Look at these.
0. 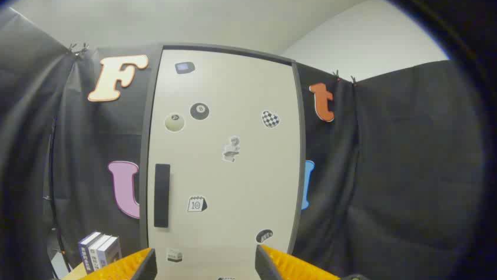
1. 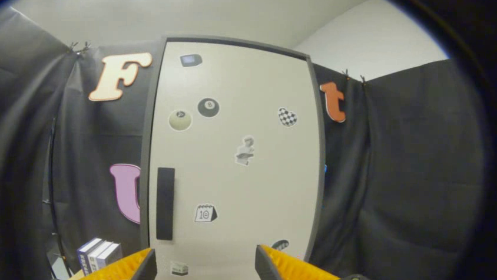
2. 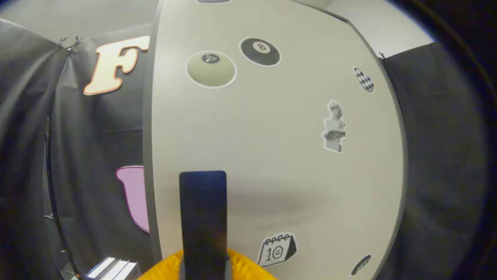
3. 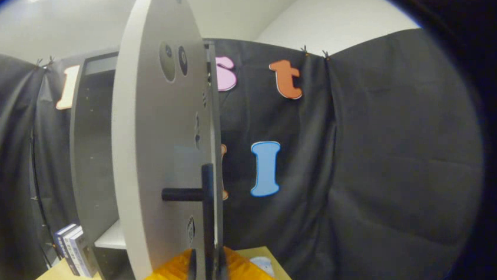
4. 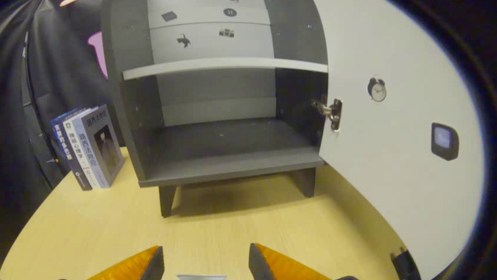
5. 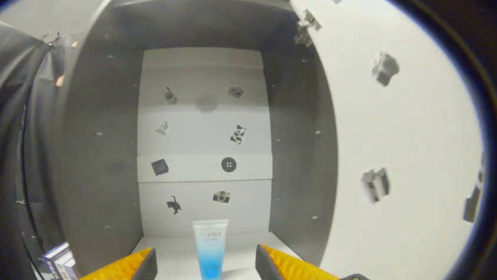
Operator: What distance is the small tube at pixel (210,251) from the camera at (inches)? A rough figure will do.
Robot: From the lens, the small tube at pixel (210,251) is about 9 in away.
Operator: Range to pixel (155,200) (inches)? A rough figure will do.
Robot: Pixel (155,200) appears at a camera distance of 16 in.
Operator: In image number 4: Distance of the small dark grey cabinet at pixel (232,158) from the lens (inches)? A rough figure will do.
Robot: Looking through the camera, the small dark grey cabinet at pixel (232,158) is about 14 in away.
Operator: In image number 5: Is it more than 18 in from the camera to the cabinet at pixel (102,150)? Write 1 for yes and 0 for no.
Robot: 0
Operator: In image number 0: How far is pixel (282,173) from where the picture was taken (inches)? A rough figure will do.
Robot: The camera is separated from pixel (282,173) by 17 in.
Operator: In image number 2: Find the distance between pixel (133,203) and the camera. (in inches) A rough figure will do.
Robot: The estimated depth of pixel (133,203) from the camera is 21 in.
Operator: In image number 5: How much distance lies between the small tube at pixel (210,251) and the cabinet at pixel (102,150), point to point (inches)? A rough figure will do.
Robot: The actual distance between the small tube at pixel (210,251) and the cabinet at pixel (102,150) is close to 10 in.
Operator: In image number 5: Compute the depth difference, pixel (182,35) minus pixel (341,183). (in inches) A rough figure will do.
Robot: Relative to pixel (341,183), pixel (182,35) is further back by 7 in.
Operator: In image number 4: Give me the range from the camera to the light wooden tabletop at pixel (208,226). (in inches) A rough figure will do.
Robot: The distance from the camera to the light wooden tabletop at pixel (208,226) is 14 in.
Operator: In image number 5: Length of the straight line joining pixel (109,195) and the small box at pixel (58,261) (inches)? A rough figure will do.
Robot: Measured point to point, pixel (109,195) and the small box at pixel (58,261) are 14 in apart.
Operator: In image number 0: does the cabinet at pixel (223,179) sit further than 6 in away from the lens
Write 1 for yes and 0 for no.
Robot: 1
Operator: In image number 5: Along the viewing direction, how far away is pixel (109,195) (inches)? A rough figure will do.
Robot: Pixel (109,195) sits 9 in from the camera.
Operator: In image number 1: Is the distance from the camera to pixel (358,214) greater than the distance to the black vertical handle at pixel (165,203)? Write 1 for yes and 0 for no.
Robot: 1
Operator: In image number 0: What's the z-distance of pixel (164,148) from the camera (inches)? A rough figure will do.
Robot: As far as I can tell, pixel (164,148) is 14 in from the camera.
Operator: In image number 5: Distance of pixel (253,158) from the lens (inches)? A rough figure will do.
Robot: Pixel (253,158) has a depth from the camera of 19 in.
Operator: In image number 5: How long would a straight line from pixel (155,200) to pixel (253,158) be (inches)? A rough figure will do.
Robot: Between pixel (155,200) and pixel (253,158), the distance is 11 in.
